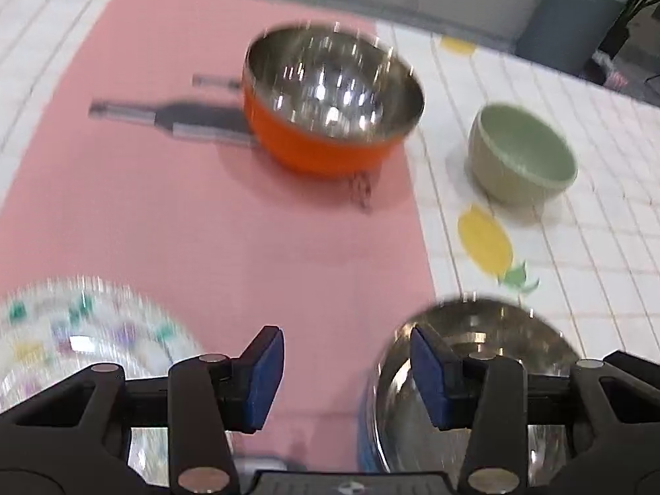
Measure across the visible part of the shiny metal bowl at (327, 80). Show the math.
Real size: about 12.2 cm
Edge pixels: (249, 48), (419, 118)
Size in the image = sqrt((419 - 249)^2 + (118 - 48)^2) = 184 px
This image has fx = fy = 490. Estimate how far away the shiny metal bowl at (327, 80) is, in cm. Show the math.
Depth = focal length * real size / size in the image = 490 * 12.2 / 184 = 32.5 cm
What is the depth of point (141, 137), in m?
0.318
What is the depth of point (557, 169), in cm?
38.0
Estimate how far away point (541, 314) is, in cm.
32.7
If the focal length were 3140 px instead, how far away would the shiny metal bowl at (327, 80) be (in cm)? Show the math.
Depth = focal length * real size / size in the image = 3140 * 12.2 / 184 = 208.2 cm
